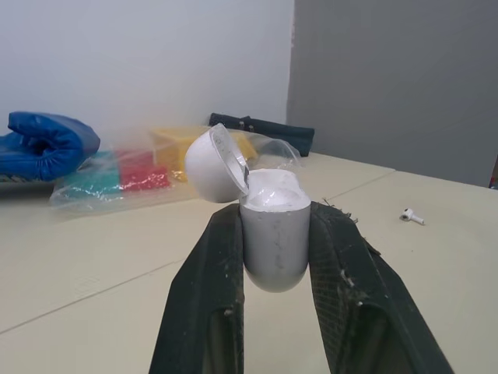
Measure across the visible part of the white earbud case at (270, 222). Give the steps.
True size ≈ 4.9 cm
Edges: (211, 128), (303, 274)
Size in pixels = √((303 - 211)² + (274 - 128)²) = 173 px
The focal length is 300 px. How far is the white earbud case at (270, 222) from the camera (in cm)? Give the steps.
Distance from the camera = focal length × true size / size in pixels = 300 × 4.9 / 173 = 8.5 cm
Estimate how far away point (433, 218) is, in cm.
40.4
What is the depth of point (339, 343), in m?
0.064
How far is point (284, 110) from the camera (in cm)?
98.2
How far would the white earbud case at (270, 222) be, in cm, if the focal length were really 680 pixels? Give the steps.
Distance from the camera = focal length × true size / size in pixels = 680 × 4.9 / 173 = 19.3 cm
